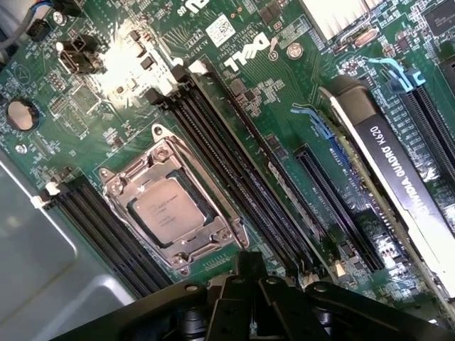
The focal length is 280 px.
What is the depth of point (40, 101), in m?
0.191
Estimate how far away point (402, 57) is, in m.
0.138
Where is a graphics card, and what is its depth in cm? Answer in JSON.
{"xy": [397, 178], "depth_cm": 9.0}
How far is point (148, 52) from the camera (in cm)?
16.4
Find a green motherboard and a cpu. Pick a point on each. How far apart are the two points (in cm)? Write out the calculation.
Green motherboard: pixel (285, 127), depth: about 16.2 cm
Cpu: pixel (168, 210), depth: about 19.0 cm
Offset in the image plane: about 9.0 cm
Depth offset = 19.0 - 16.2 = 2.8 cm
Straight-line distance = sqrt(offset in the image plane^2 + depth offset^2) = sqrt(9.0^2 + 2.8^2) = 9.4 cm
